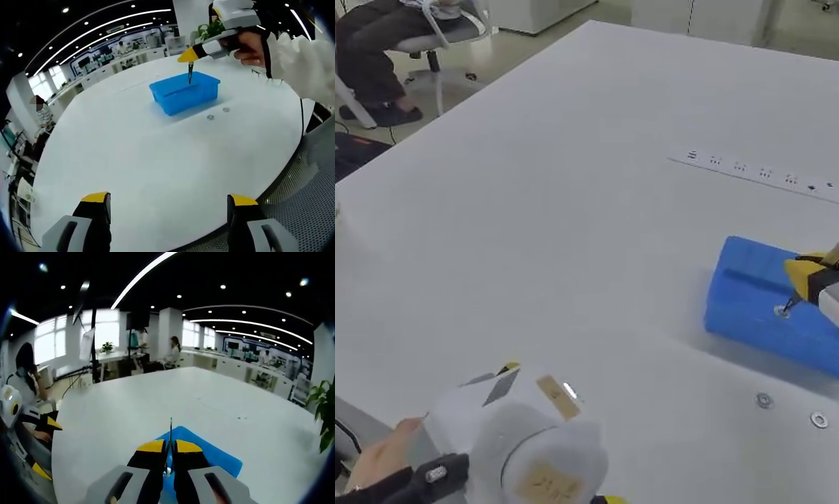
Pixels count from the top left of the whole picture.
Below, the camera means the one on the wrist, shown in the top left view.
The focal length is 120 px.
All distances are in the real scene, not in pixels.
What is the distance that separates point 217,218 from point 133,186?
0.137 m

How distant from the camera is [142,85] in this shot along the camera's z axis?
1.643 ft

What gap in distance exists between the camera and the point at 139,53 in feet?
7.604

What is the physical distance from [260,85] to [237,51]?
0.309m

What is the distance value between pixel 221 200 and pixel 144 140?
18.3 cm

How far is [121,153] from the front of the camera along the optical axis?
0.229m

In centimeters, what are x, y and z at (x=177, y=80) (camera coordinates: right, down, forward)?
(2.8, -14.1, 35.6)

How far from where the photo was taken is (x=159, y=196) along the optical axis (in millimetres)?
153

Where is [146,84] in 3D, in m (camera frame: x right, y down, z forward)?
(-0.093, -0.186, 0.500)

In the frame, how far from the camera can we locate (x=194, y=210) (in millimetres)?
128

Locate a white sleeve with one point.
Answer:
(299,51)

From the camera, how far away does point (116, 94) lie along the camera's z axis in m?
0.489

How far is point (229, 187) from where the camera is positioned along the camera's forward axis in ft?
0.459

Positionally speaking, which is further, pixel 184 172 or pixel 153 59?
pixel 153 59

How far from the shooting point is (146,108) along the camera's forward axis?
339 mm

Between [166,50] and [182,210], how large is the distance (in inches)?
112.90

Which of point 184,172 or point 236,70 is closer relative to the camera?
point 184,172

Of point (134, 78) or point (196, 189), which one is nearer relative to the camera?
point (196, 189)
